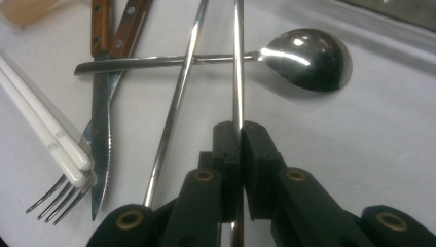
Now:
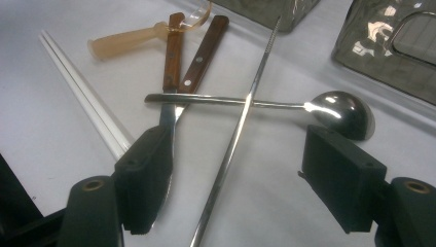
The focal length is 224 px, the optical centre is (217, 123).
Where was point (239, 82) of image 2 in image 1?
[184, 34]
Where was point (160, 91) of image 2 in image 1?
[91, 58]
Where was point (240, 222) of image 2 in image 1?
hidden
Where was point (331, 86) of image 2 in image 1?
[297, 23]
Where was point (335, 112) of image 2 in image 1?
[301, 58]
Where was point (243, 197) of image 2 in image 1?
hidden
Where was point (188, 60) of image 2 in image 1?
[120, 12]
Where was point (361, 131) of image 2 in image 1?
[334, 78]
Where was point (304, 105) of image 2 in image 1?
[261, 53]
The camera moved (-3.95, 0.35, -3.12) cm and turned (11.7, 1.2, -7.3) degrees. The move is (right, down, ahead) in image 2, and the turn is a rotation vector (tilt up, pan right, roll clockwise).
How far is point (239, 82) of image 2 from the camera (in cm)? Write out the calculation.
Same point in image 1: (184, 34)
Lens distortion: small
Corrected for the turn = (184, 34) rotated by (-11.7, -1.2, 7.3) degrees = (189, 80)
Disparity in x = 189 − 239 = -50 px
Pixels from centre = 189 − 217 = -28 px
Depth = (focal length × move right − pixels from centre × move ahead) ÷ disparity = (224 × (-3.95) − (-28) × (-3.12)) ÷ (-50) = (-884.8 − 87.36) ÷ (-50) = -972.16 ÷ (-50) = 19.4 cm
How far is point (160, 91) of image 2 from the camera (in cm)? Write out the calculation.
Same point in image 1: (91, 58)
Lens distortion: small
Corrected for the turn = (91, 58) rotated by (-11.7, -1.2, 7.3) degrees = (97, 90)
Disparity in x = 97 − 160 = -63 px
Pixels from centre = 97 − 217 = -120 px
Depth = (focal length × move right − pixels from centre × move ahead) ÷ disparity = (224 × (-3.95) − (-120) × (-3.12)) ÷ (-63) = (-884.8 − 374.4) ÷ (-63) = -1259.2 ÷ (-63) = 20.0 cm
